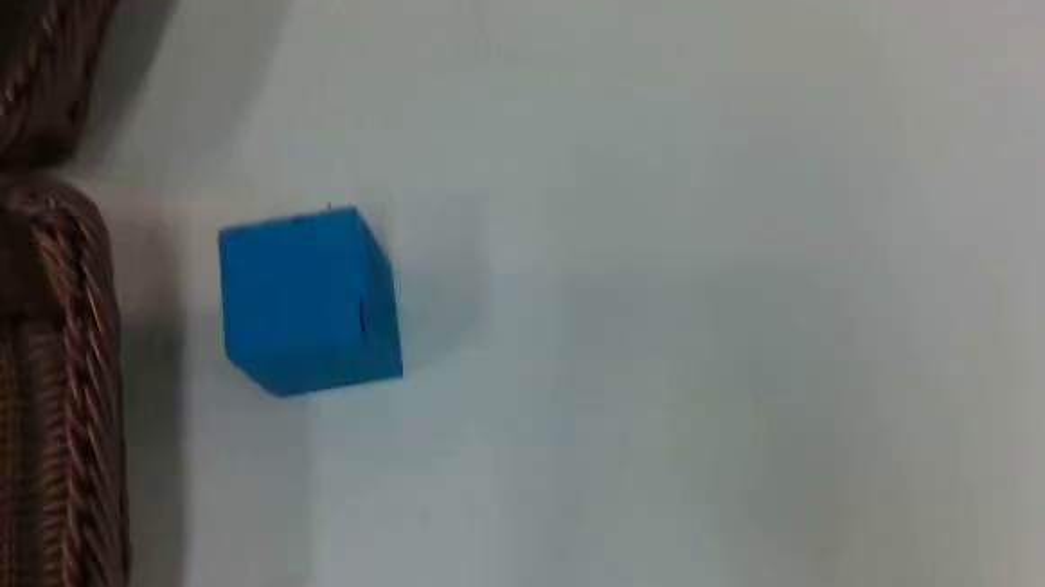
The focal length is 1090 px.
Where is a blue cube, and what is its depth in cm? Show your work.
Position in the image: (306, 281)
Opposite edges: (223, 317), (392, 289)
Apparent span = sqrt((392 - 223)^2 + (317 - 289)^2) = 171 px
Actual span ≈ 6.4 cm
Depth = focal length * actual span / apparent span = 1090 * 6.4 / 171 = 40.8 cm
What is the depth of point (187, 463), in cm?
41.9
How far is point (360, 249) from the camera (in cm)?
38.3
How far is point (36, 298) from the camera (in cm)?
42.2
